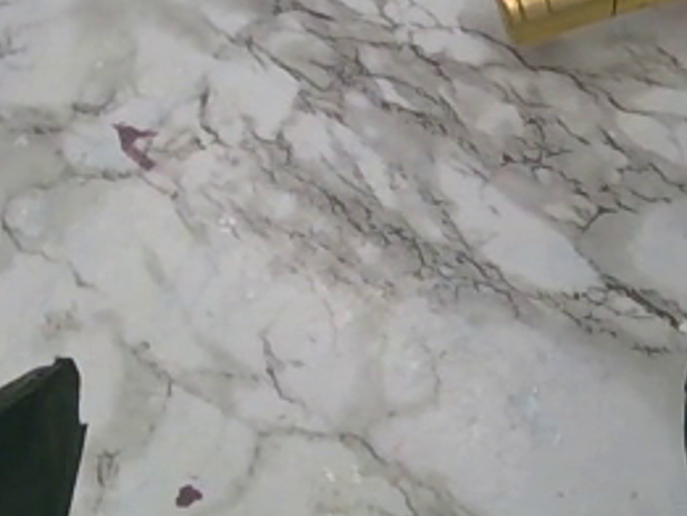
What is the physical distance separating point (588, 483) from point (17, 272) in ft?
0.775

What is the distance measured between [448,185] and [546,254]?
4.7 centimetres

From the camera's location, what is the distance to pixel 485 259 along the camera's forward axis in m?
0.381

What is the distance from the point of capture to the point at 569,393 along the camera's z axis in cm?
35.7

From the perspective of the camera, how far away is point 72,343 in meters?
0.404

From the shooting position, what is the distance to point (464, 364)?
36.9 cm

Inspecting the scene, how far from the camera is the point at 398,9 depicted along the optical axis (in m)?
0.430

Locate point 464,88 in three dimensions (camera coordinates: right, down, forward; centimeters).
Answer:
(4.9, -6.8, 41.0)

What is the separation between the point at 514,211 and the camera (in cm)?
38.6

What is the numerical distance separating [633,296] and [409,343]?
0.082m

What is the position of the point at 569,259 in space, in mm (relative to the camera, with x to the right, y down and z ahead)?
(83, 0, 375)

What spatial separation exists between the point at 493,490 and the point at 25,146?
0.793ft

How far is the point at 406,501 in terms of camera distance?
35.5 centimetres

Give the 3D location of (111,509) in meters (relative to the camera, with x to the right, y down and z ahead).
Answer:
(-0.082, 0.090, 0.377)

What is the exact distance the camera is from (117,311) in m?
0.405

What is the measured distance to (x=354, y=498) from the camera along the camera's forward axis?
35.9cm
